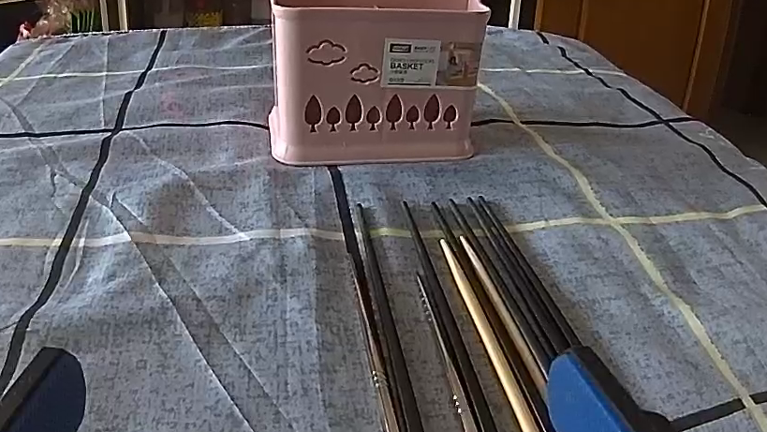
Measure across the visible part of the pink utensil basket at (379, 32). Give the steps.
Real size: about 14.1 cm
Opposite edges: (274, 55), (480, 55)
Size in pixels = 480 - 274 = 206 px
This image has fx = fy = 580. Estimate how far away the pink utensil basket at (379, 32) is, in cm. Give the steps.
Depth = focal length * real size / size in pixels = 580 * 14.1 / 206 = 39.7 cm
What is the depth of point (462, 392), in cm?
22.3
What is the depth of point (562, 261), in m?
0.30
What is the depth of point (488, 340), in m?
0.25
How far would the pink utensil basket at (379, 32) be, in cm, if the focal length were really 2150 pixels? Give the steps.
Depth = focal length * real size / size in pixels = 2150 * 14.1 / 206 = 147.2 cm
